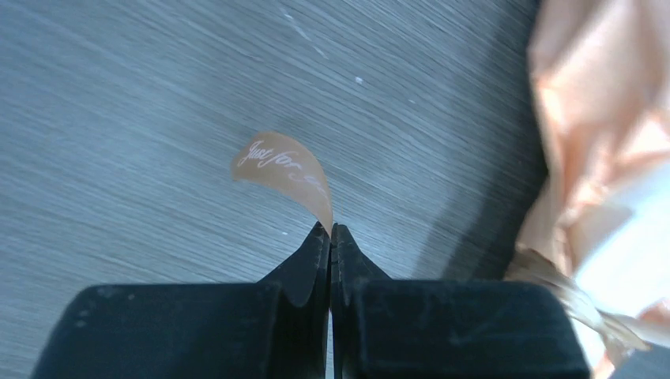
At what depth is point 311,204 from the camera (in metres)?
0.148

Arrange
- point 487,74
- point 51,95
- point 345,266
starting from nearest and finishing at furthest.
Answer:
point 345,266, point 51,95, point 487,74

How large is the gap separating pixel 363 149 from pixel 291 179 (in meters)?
0.085

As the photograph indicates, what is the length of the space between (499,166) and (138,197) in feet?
0.771

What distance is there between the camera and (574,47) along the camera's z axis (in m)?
0.196

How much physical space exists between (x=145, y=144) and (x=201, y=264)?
8.1 cm

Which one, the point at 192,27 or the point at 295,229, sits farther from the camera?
the point at 295,229

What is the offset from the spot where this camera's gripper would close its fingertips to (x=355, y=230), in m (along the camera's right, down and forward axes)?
(0.017, 0.009, 0.081)

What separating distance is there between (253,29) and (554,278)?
244 millimetres

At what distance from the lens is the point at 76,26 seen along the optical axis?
177mm

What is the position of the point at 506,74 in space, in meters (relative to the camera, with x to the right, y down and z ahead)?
(0.111, -0.075, 0.220)

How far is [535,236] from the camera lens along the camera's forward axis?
23.0cm

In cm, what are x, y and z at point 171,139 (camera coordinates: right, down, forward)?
(-9.6, -3.0, 19.8)

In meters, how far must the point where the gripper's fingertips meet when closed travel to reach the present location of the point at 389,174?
0.089

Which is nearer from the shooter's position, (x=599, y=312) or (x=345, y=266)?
(x=345, y=266)

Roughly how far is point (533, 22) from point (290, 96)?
161 mm

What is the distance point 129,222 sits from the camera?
0.676 feet

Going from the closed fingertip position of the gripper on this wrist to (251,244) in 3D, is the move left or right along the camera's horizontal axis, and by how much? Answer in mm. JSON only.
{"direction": "left", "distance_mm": 51}

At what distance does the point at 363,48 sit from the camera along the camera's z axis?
0.663 feet

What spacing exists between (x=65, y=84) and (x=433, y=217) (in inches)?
9.20

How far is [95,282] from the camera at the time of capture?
8.33 inches

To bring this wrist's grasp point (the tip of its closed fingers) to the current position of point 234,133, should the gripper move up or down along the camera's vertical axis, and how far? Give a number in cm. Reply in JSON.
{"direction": "up", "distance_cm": 5.3}

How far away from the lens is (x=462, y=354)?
3.0 cm

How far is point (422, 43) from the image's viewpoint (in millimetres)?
207

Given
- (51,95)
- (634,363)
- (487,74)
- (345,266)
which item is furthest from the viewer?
(634,363)

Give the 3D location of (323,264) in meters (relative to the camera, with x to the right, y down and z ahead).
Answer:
(-0.003, 0.021, 0.098)

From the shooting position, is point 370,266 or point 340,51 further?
point 340,51
